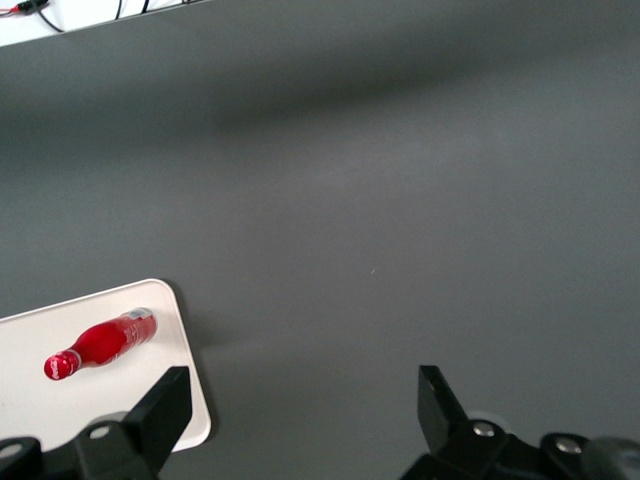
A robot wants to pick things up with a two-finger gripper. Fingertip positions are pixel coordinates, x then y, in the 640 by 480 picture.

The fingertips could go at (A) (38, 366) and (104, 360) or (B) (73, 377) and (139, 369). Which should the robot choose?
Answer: A

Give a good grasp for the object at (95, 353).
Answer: [[76, 331], [81, 387]]

